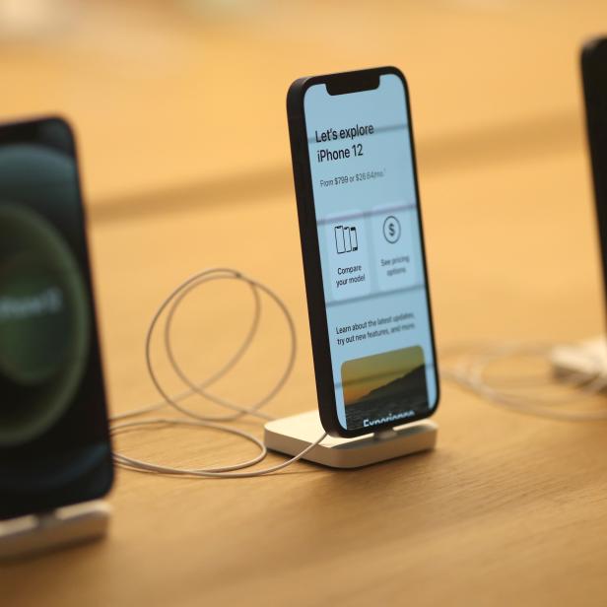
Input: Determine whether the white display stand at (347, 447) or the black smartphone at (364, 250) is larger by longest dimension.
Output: The black smartphone, by longest dimension.
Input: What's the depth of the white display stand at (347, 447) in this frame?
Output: Maybe 68.8 cm.
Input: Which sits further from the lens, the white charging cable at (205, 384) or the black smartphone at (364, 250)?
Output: I'd go with the white charging cable.
